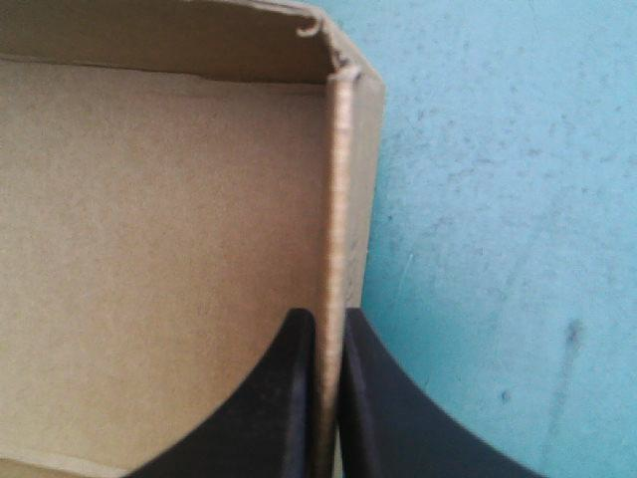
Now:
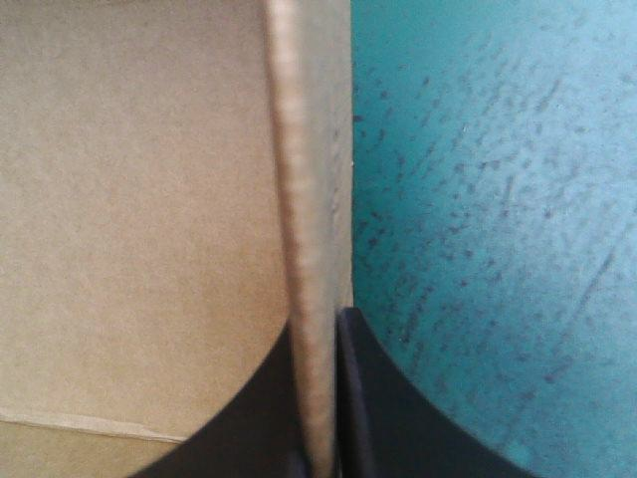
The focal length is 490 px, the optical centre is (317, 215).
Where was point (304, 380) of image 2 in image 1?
on the gripper
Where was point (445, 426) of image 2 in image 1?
on the gripper
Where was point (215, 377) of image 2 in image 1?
out of view
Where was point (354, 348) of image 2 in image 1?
on the gripper
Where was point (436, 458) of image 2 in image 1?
on the gripper
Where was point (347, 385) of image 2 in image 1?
on the gripper
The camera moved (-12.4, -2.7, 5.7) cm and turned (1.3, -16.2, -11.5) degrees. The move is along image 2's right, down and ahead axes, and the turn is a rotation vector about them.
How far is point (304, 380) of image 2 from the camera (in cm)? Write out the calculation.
Same point in image 1: it moves with the camera, so can't triangulate
Depth ≈ 8.7 cm
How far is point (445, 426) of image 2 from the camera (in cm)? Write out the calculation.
Same point in image 1: it moves with the camera, so can't triangulate
Depth ≈ 7.2 cm
